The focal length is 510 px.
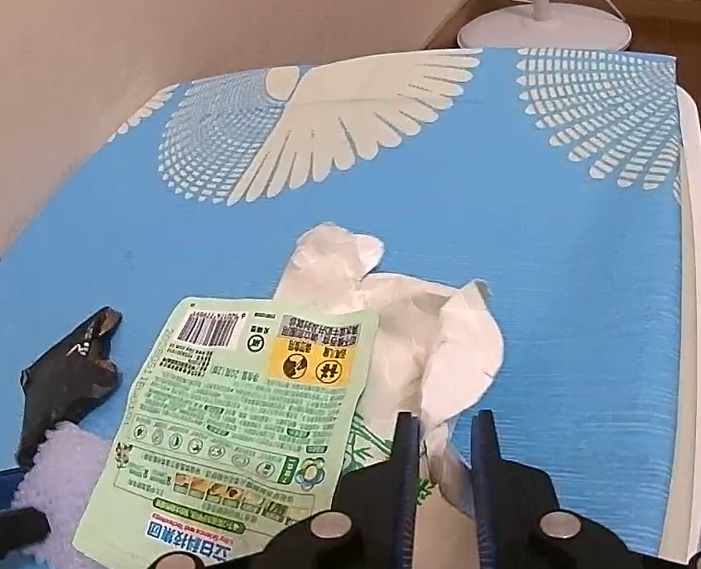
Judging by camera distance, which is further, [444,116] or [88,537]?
[444,116]

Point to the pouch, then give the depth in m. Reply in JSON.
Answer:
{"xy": [245, 418], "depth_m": 0.172}

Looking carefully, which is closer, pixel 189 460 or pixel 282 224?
pixel 189 460

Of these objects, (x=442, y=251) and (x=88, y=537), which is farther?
(x=442, y=251)

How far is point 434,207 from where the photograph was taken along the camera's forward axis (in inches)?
8.94

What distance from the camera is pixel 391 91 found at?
1.009ft

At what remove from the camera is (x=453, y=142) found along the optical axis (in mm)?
256

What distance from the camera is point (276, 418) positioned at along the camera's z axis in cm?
16.9

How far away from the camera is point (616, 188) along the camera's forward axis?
193mm

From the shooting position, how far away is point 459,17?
1074 mm

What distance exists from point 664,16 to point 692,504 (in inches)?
50.99

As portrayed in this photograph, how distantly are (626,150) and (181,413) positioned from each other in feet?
0.73

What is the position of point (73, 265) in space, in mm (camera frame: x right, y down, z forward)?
(-191, -15, 311)

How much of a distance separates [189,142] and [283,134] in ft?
0.29

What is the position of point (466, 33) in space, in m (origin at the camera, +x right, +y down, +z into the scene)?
(0.240, -0.572, 1.032)

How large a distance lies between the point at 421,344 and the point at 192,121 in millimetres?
299

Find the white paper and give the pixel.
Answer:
(436,342)

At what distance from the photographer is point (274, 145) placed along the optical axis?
31.5cm

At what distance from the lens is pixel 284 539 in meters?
0.07
